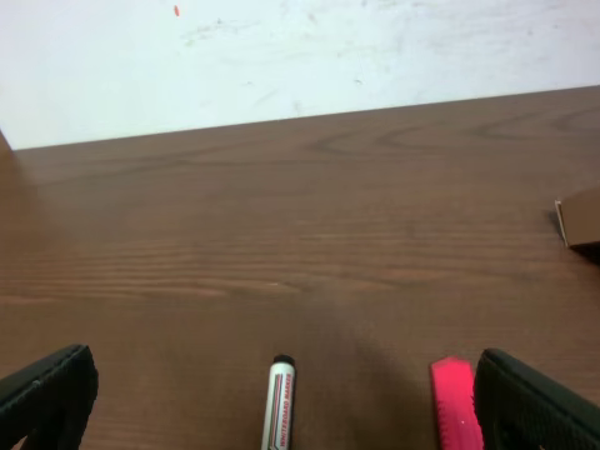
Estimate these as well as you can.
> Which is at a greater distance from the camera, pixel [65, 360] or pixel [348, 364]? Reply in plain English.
I'd go with pixel [348, 364].
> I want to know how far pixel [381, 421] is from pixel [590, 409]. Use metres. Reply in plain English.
0.191 m or so.
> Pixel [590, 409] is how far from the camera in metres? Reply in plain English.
Depth: 0.069 m.
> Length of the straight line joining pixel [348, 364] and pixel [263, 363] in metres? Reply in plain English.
Roughly 0.058 m.
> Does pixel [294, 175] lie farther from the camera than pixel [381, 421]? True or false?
true
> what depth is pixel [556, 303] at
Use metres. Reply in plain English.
It's about 0.291 m away.
